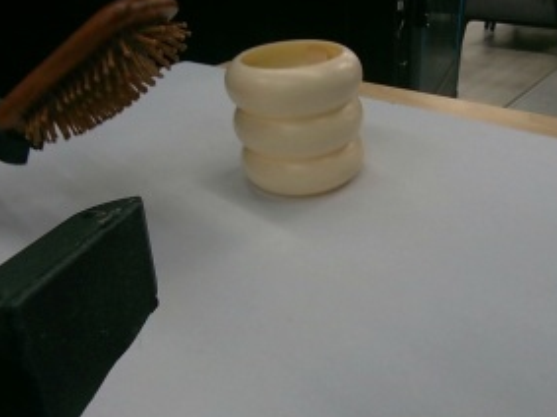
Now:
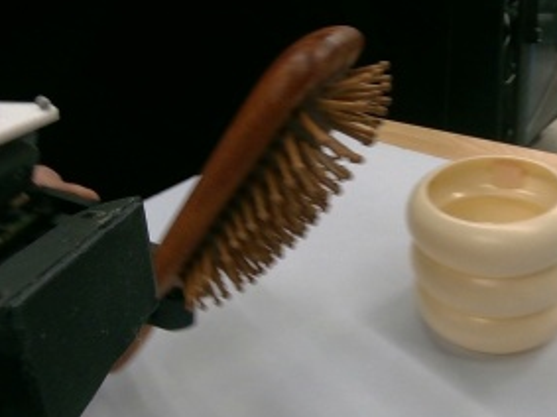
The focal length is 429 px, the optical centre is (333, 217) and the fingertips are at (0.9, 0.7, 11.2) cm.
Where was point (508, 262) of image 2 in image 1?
[299, 100]
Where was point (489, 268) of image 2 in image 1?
[285, 108]
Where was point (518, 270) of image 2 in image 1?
[309, 108]
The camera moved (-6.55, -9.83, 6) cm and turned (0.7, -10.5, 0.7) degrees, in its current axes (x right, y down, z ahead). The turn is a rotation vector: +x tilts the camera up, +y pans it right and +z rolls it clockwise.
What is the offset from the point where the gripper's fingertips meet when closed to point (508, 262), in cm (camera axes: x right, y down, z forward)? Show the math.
Same point in image 1: (299, 100)
Lens distortion: small
Without the rotation = (299, 100) rotated by (-0.7, 10.5, -0.7) degrees = (376, 105)
Shift in y = 105 − 262 = -157 px
Pixels from centre = 105 − 217 = -112 px
Depth = (focal length × move down − pixels from centre × move ahead) ÷ shift = (429 × (-9.83) − (-112) × 6) ÷ (-157) = (-4217.07 − (-672)) ÷ (-157) = -3545.07 ÷ (-157) = 22.6 cm
Right of the camera = (x − centre x) × depth ÷ focal length = (508 − 333) × 22.6 ÷ 429 = 9.2 cm
Down from the camera = (y − centre y) × depth ÷ focal length = (262 − 217) × 22.6 ÷ 429 = 2.4 cm
From the fingertips = (right, down, depth) − fingertips = (9.2, 2.4, 22.6) − (0.9, 0.7, 11.2) = (8.3, 1.7, 11.4) cm
Is that point where the fingertips would close? no
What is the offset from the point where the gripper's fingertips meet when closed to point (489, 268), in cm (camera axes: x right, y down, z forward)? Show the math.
Same point in image 1: (285, 108)
Lens distortion: small
Without the rotation = (285, 108) rotated by (-0.7, 10.5, -0.7) degrees = (363, 114)
Shift in y = 114 − 268 = -154 px
Pixels from centre = 114 − 217 = -103 px
Depth = (focal length × move down − pixels from centre × move ahead) ÷ shift = (429 × (-9.83) − (-103) × 6) ÷ (-154) = (-4217.07 − (-618)) ÷ (-154) = -3599.07 ÷ (-154) = 23.4 cm
Right of the camera = (x − centre x) × depth ÷ focal length = (489 − 333) × 23.4 ÷ 429 = 8.5 cm
Down from the camera = (y − centre y) × depth ÷ focal length = (268 − 217) × 23.4 ÷ 429 = 2.8 cm
From the fingertips = (right, down, depth) − fingertips = (8.5, 2.8, 23.4) − (0.9, 0.7, 11.2) = (7.6, 2.1, 12.2) cm
Is that point where the fingertips would close? no
